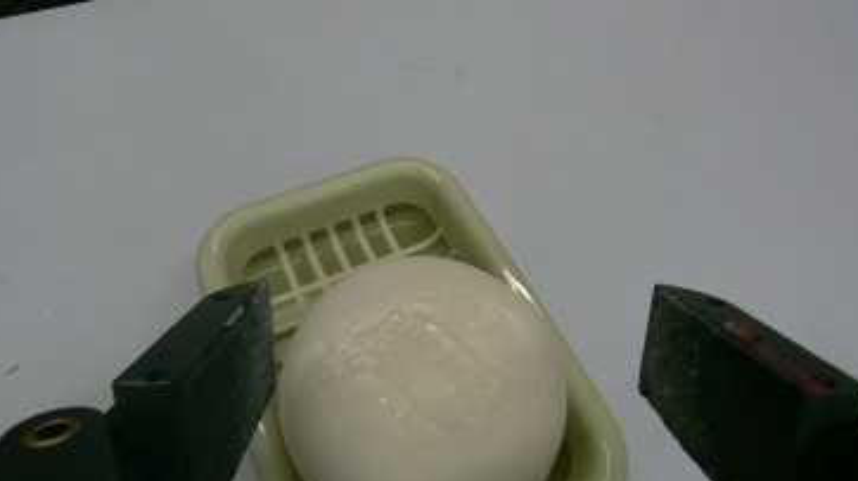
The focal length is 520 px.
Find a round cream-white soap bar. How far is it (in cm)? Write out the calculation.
Pixel: (423, 375)
Opposite edges: (288, 356), (558, 446)
Size in the image = sqrt((558 - 288)**2 + (446 - 356)**2) = 285 px
Real size ~ 6.2 cm
Depth = focal length * real size / size in the image = 520 * 6.2 / 285 = 11.3 cm
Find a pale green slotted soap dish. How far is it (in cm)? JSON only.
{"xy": [392, 209], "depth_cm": 17.2}
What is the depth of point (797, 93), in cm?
23.7
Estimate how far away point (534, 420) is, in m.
0.108
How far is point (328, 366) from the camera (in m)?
0.112
